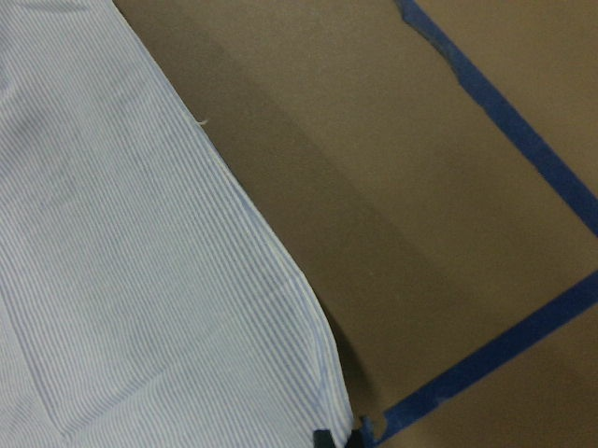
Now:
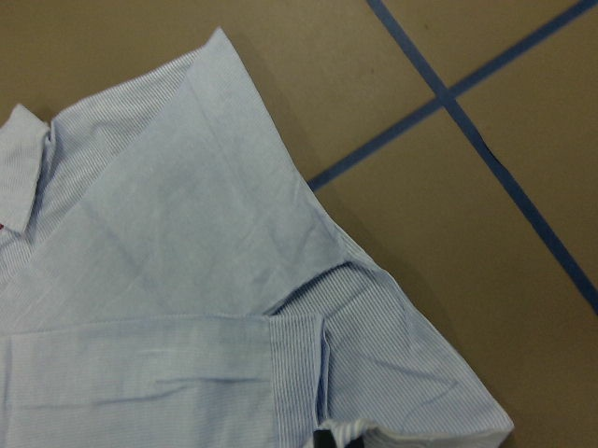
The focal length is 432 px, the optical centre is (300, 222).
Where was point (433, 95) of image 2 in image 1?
out of view
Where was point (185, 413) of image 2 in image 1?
out of view
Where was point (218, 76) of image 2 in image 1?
out of view
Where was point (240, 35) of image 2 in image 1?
out of view
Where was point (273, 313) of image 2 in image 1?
out of view
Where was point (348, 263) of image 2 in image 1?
out of view
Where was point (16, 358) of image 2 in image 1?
out of view
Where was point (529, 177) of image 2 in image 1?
out of view
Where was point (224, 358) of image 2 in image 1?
out of view
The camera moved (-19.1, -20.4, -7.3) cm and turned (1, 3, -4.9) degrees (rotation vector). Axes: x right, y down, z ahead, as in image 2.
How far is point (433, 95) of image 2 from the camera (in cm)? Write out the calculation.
In image 1: out of view, so can't triangulate
Estimated depth ≈ 34.0 cm
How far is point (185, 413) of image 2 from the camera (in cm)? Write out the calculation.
In image 1: out of view, so can't triangulate
Estimated depth ≈ 33.6 cm
